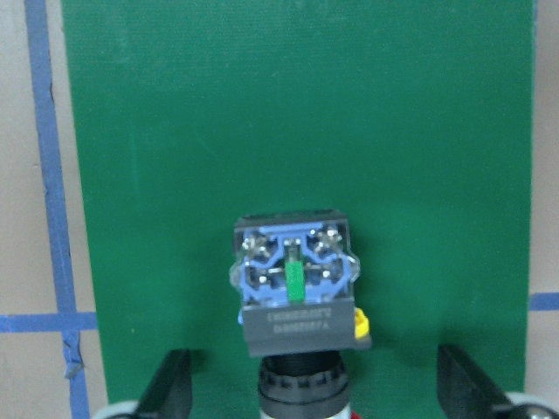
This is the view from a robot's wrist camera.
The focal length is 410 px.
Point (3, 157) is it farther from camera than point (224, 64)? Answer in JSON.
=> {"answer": true}
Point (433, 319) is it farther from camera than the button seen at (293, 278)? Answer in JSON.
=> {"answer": true}
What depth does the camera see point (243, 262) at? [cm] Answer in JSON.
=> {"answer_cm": 12}
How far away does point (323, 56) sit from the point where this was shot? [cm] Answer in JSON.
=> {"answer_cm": 13}
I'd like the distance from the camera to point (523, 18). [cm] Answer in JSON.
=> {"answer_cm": 13}
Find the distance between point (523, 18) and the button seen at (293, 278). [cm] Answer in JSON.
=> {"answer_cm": 11}
